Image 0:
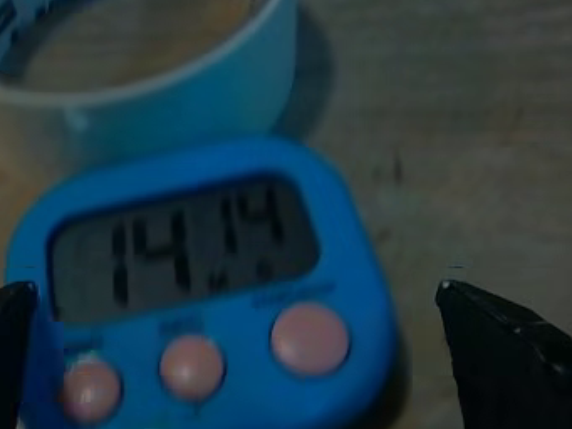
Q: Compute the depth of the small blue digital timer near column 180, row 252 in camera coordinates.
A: Along the camera's viewing axis, the small blue digital timer near column 180, row 252 is 12.3cm out.
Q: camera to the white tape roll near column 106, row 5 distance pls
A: The camera sees the white tape roll near column 106, row 5 at a depth of 18.6cm.
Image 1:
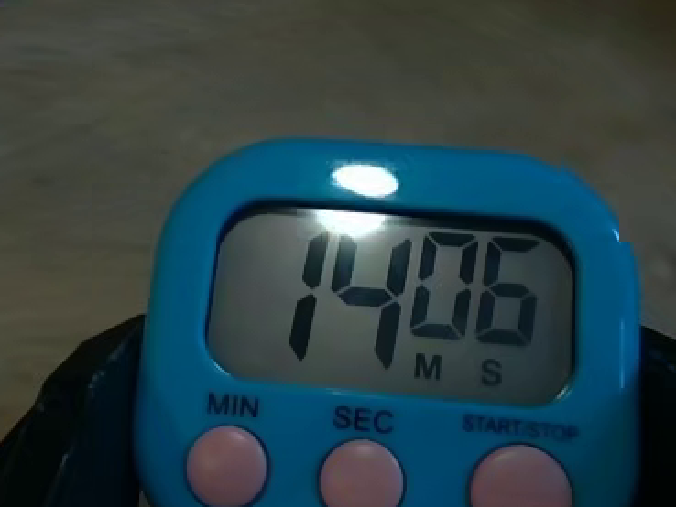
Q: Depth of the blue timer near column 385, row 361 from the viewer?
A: In camera coordinates, the blue timer near column 385, row 361 has a depth of 9.0cm.
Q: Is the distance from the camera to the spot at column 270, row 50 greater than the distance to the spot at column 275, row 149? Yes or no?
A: Yes
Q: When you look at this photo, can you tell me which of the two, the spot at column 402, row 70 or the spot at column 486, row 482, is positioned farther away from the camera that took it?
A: Of the spot at column 402, row 70 and the spot at column 486, row 482, the one farther from the camera is the spot at column 402, row 70.
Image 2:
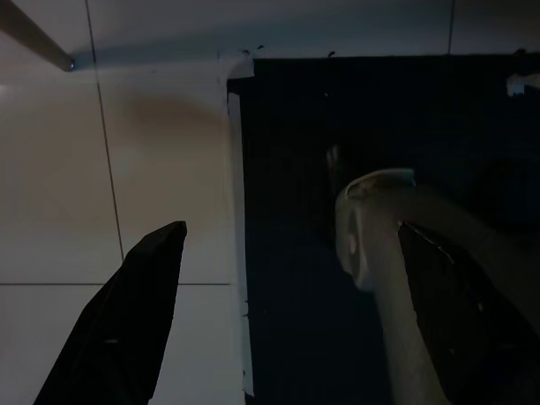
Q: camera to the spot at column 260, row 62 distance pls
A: From the viewpoint of this photo, the spot at column 260, row 62 is 58.1cm away.
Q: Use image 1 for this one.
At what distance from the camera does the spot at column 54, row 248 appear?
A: From the lens, the spot at column 54, row 248 is about 17.3cm away.
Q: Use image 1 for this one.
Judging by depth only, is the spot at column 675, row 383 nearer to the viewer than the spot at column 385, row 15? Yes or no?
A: Yes
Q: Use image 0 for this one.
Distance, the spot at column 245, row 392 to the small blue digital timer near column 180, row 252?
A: The distance of the spot at column 245, row 392 from the small blue digital timer near column 180, row 252 is about 3.0cm.
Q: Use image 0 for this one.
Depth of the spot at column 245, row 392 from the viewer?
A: The spot at column 245, row 392 has a depth from the camera of 10.8cm.
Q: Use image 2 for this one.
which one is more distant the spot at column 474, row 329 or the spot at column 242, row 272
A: Of the spot at column 474, row 329 and the spot at column 242, row 272, the one with the larger depth is the spot at column 242, row 272.
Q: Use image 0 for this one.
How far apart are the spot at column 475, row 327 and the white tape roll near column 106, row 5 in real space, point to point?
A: Taking depth into account, the spot at column 475, row 327 and the white tape roll near column 106, row 5 are 13.8cm apart.
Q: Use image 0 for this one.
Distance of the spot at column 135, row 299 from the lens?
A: The camera sees the spot at column 135, row 299 at a depth of 11.8cm.
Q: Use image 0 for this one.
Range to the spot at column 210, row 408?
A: The estimated depth of the spot at column 210, row 408 from the camera is 10.7cm.
